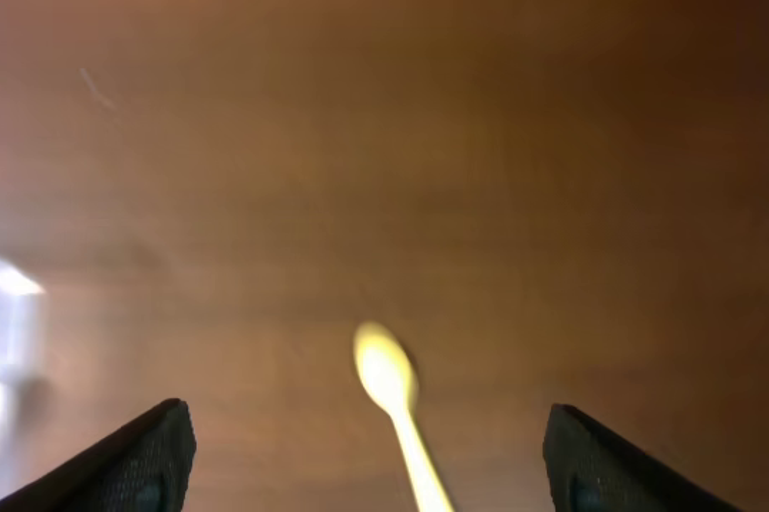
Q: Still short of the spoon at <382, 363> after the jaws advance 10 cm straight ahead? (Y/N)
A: Y
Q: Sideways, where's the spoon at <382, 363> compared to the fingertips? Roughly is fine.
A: 1 cm to the right
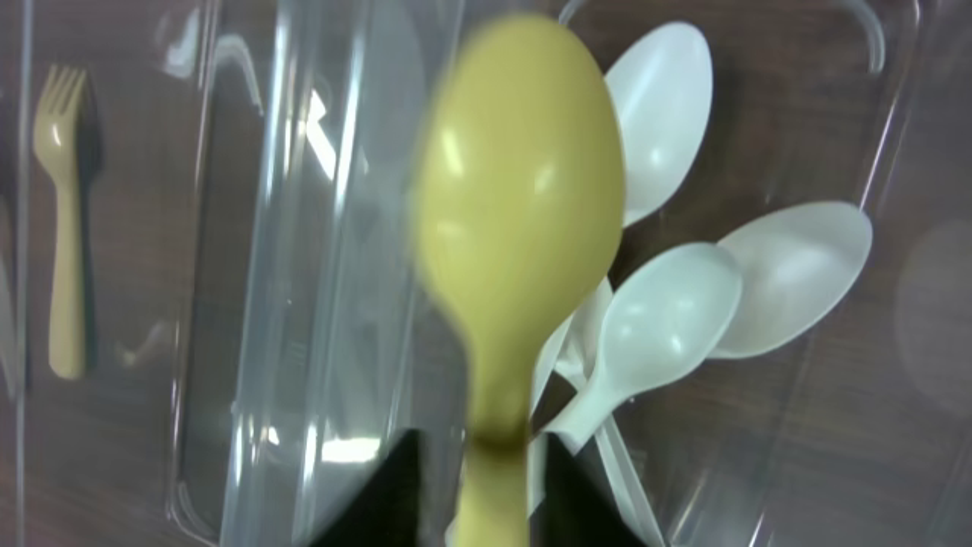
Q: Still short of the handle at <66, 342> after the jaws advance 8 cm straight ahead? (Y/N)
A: Y
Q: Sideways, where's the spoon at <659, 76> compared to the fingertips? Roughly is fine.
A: 5 cm to the right
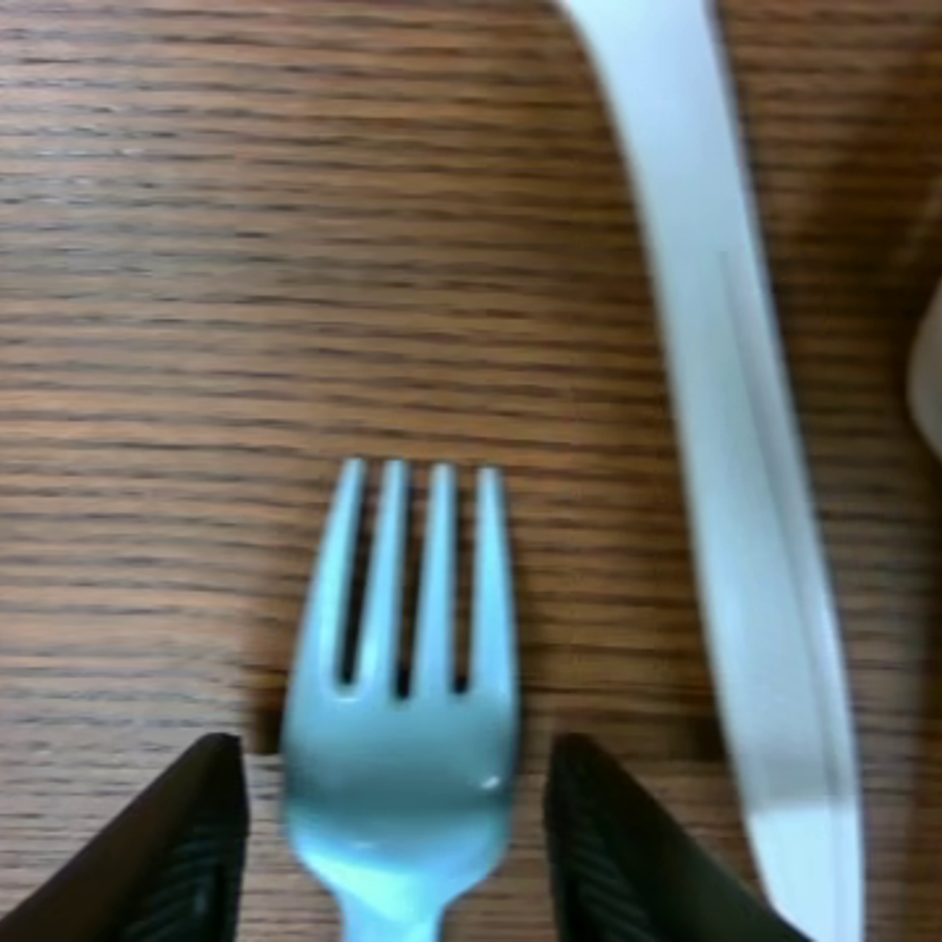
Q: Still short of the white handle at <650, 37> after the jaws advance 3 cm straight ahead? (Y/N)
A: N
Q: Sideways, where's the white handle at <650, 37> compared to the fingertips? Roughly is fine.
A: 2 cm to the right
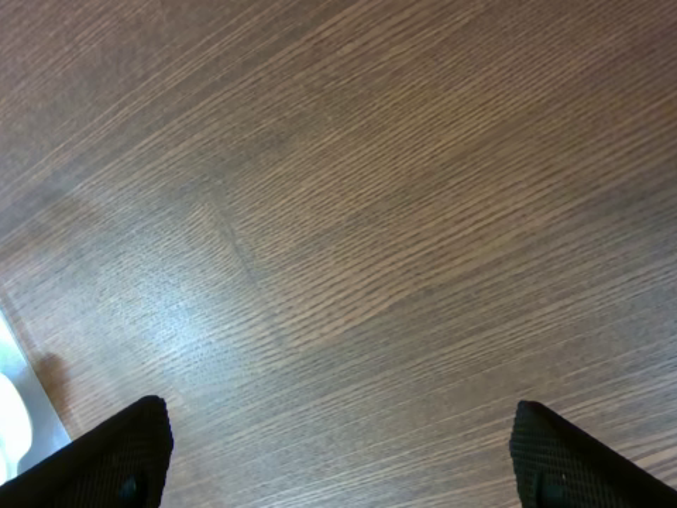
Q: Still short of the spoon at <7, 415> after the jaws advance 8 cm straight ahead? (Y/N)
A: Y
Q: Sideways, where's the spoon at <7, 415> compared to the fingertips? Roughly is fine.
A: 20 cm to the left
